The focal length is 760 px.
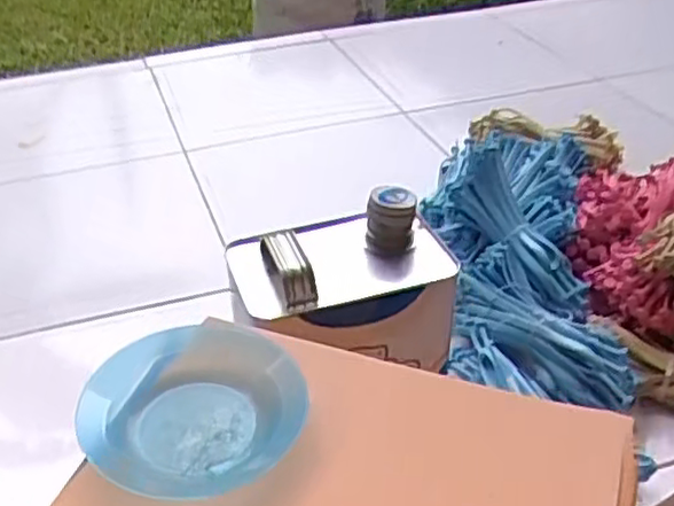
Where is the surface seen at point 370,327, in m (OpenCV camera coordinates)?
(0.025, 0.056, 0.575)

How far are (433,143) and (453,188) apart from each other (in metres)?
0.44

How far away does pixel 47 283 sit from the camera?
4.864 ft

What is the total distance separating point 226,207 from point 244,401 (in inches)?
36.80

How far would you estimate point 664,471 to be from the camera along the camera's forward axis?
2.339 feet

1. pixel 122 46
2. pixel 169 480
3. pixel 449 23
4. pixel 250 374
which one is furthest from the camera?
pixel 122 46

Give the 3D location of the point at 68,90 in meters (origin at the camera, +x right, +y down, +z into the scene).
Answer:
(-0.497, -0.301, 1.378)

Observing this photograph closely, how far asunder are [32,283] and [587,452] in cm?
127.4

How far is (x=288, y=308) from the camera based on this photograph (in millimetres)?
552

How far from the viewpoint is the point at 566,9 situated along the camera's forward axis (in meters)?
1.71

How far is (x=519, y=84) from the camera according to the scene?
186.6 cm

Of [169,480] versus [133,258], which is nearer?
[169,480]

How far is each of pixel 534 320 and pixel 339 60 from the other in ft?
3.00

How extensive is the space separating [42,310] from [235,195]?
1.680 feet

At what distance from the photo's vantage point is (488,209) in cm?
88.4

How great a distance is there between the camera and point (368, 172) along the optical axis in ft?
4.42

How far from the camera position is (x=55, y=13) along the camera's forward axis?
7.769 feet

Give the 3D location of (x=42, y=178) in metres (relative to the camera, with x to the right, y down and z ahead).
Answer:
(-0.492, -0.125, 1.243)

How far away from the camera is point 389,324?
57.7 centimetres

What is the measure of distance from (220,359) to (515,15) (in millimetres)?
1459

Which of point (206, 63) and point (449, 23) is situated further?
point (449, 23)

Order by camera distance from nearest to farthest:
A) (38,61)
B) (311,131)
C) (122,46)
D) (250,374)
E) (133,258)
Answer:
(250,374) < (311,131) < (133,258) < (38,61) < (122,46)

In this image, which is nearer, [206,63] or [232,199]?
[232,199]
